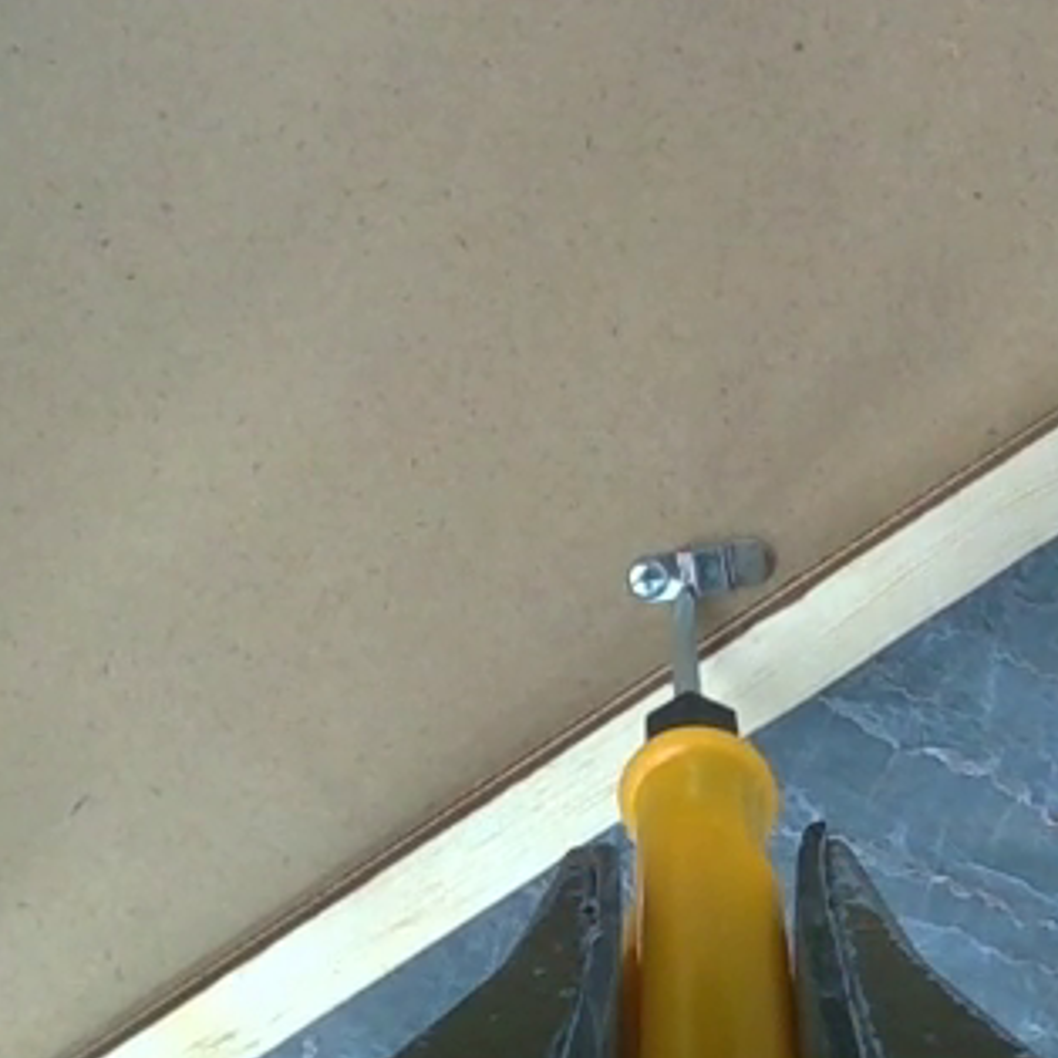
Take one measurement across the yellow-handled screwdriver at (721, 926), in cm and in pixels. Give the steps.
Real size ≈ 1.2 cm
Opposite edges: (631, 926), (783, 926)
Size in the image = 783 - 631 = 152 px
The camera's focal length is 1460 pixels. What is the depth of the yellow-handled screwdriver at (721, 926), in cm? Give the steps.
Depth = focal length * real size / size in the image = 1460 * 1.2 / 152 = 11.5 cm
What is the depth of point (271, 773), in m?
0.24
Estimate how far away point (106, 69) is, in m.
0.21
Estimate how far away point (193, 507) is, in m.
0.23
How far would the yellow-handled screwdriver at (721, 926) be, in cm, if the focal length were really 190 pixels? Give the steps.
Depth = focal length * real size / size in the image = 190 * 1.2 / 152 = 1.5 cm
